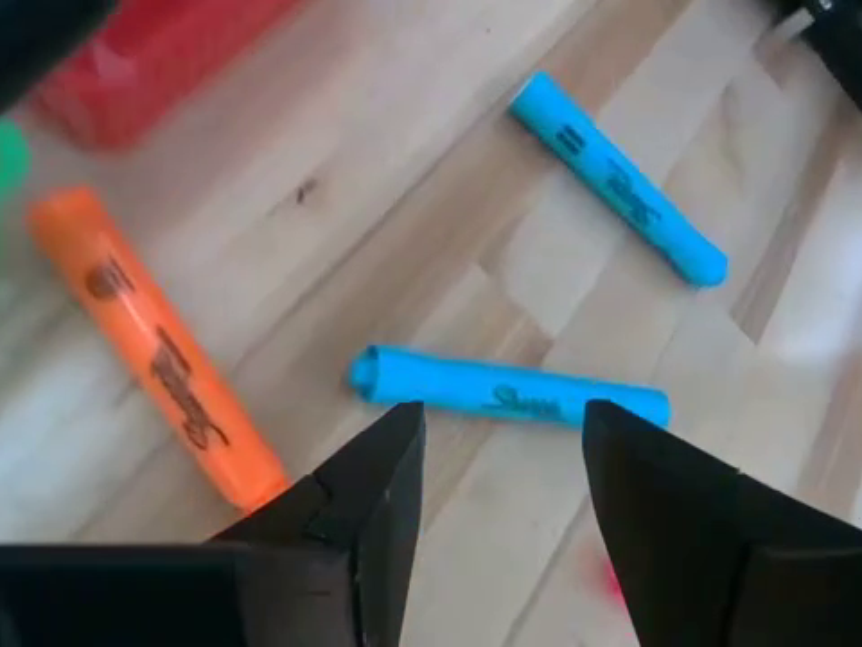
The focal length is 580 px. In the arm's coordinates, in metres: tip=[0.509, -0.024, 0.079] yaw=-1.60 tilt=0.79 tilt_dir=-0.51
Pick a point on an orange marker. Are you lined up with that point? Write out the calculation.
Orange marker: at (83, 243)
Spot straight below the gripper: (375, 470)
Error right in the image ≈ -0.087 m
Error up in the image ≈ 0.050 m
Image right, in the arm's axes = (cos(yaw), sin(yaw)) = (cos(-1.60), sin(-1.60)) = (-0.029, -1.000)
Image up, in the arm's axes = (-sin(yaw), cos(yaw)) = (1.000, -0.029)
Move = error right · image right + error up · image up = -0.087 · (-0.029, -1.000) + 0.050 · (1.000, -0.029) = (0.053, 0.086) m
New position = tip + move = (0.509, -0.024) + (0.053, 0.086) = (0.562, 0.062) m
Distance to move = √(0.053² + 0.086²) = 0.101 m
Lined up (within 0.02 m)? 0.101 ≥ 0.02, so no
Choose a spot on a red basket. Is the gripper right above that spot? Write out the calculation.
Red basket: at (178, 53)
Spot straight below the gripper: (375, 470)
Error right in the image ≈ -0.072 m
Error up in the image ≈ 0.110 m
Image right, in the arm's axes = (cos(yaw), sin(yaw)) = (cos(-1.60), sin(-1.60)) = (-0.029, -1.000)
Image up, in the arm's axes = (-sin(yaw), cos(yaw)) = (1.000, -0.029)
Move = error right · image right + error up · image up = -0.072 · (-0.029, -1.000) + 0.110 · (1.000, -0.029) = (0.112, 0.069) m
New position = tip + move = (0.509, -0.024) + (0.112, 0.069) = (0.621, 0.045) m
Distance to move = √(0.112² + 0.069²) = 0.132 m
Lined up (within 0.02 m)? 0.132 ≥ 0.02, so no
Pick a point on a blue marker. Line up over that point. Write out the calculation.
Blue marker: at (546, 110)
Spot straight below the gripper: (375, 470)
Error right in the image ≈ 0.057 m
Error up in the image ≈ 0.140 m
Image right, in the arm's axes = (cos(yaw), sin(yaw)) = (cos(-1.60), sin(-1.60)) = (-0.029, -1.000)
Image up, in the arm's axes = (-sin(yaw), cos(yaw)) = (1.000, -0.029)
Move = error right · image right + error up · image up = 0.057 · (-0.029, -1.000) + 0.140 · (1.000, -0.029) = (0.138, -0.061) m
New position = tip + move = (0.509, -0.024) + (0.138, -0.061) = (0.647, -0.085) m
Distance to move = √(0.138² + (-0.061)²) = 0.151 m
Lined up already (within 0.02 m)? 0.151 ≥ 0.02, so no
